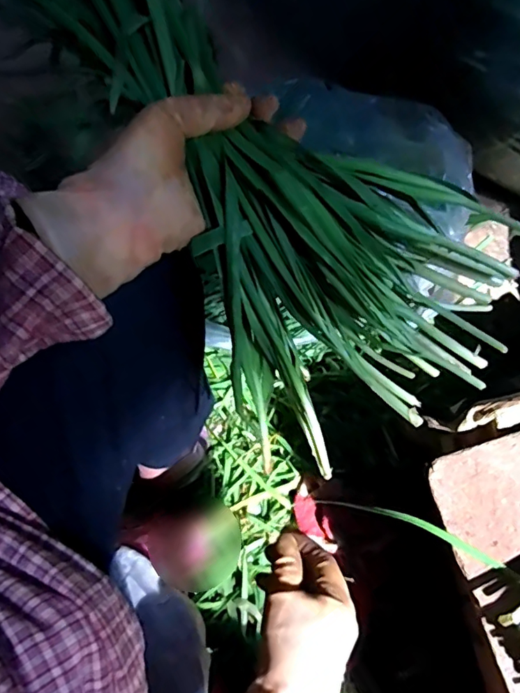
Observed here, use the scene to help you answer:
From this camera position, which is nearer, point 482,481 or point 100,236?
point 100,236

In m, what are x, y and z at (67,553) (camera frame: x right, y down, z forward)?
(-0.141, 0.153, 0.365)

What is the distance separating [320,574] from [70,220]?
11.97 inches

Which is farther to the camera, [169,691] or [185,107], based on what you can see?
[169,691]

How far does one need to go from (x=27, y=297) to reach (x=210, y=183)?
0.132 meters

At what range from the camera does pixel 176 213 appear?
312 mm

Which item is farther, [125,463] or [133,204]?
[125,463]

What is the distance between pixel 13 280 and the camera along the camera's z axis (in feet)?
0.926

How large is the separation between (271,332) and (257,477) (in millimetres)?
364

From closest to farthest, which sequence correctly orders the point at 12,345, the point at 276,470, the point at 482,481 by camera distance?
the point at 12,345 → the point at 482,481 → the point at 276,470

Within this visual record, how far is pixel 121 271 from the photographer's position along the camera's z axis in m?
0.316

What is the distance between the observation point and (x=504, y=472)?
405 millimetres

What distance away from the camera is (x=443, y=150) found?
25.83 inches

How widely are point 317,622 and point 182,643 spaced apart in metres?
0.173

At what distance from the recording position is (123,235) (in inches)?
12.00

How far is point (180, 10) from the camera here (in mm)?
339

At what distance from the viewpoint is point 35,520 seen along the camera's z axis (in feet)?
1.244

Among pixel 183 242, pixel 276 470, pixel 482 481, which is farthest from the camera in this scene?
pixel 276 470

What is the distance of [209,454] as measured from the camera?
690 mm

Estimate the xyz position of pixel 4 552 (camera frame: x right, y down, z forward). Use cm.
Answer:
(-17.5, 14.3, 34.6)

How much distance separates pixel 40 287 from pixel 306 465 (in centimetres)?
44.7

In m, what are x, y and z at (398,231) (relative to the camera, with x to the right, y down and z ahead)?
(0.092, -0.074, 0.323)

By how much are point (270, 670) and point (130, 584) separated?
0.646 ft
